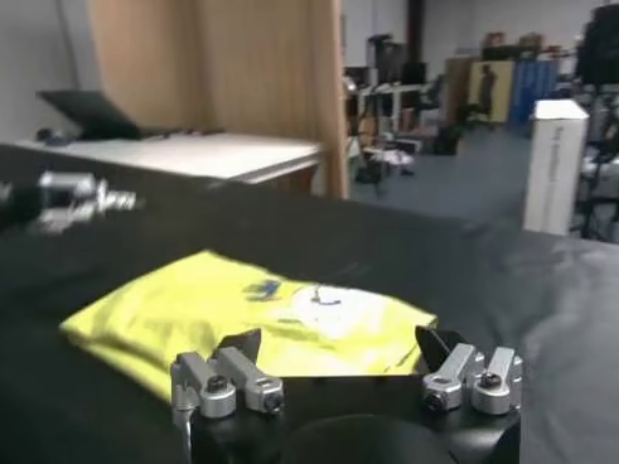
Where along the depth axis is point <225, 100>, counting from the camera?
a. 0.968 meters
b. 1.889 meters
b
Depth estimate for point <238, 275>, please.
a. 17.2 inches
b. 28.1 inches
a
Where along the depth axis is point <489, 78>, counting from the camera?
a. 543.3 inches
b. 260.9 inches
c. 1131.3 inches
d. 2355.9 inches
b
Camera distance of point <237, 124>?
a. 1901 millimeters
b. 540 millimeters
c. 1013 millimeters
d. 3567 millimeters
a
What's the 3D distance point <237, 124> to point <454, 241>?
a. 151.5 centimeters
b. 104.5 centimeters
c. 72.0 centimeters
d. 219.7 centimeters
a
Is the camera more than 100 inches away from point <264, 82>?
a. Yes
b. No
b
